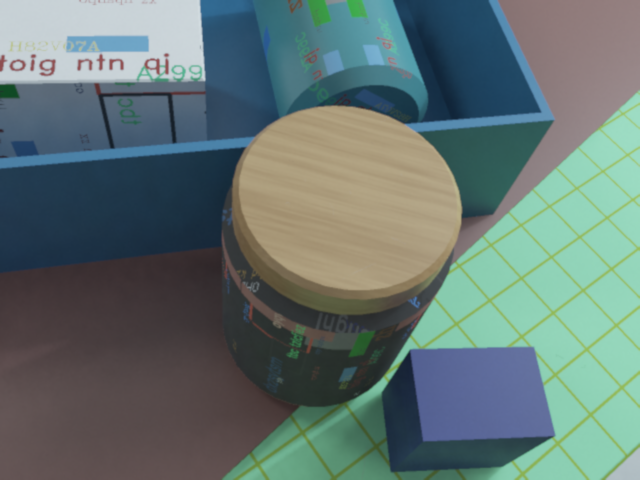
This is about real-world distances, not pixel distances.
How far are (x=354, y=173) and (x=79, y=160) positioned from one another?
10.2 centimetres

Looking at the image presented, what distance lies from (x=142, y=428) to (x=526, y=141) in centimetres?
20.3

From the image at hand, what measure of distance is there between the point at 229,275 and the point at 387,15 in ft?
0.519

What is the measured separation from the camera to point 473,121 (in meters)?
0.275

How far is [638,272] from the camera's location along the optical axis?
1.121 feet

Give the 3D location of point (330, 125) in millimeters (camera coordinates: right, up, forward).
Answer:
(4, 38, 223)

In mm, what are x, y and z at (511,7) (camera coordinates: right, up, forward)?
(124, 151, 431)

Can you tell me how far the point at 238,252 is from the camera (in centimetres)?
21.4

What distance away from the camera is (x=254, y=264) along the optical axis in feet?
0.670

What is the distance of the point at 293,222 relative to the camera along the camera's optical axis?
0.202 metres

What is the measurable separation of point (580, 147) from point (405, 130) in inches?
7.72

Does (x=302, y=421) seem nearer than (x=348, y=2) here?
Yes

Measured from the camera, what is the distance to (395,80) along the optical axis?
29.2cm

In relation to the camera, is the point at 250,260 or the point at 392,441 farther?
the point at 392,441

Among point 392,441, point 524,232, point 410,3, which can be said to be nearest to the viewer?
point 392,441

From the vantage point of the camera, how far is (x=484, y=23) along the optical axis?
32.2 centimetres

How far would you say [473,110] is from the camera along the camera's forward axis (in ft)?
1.128
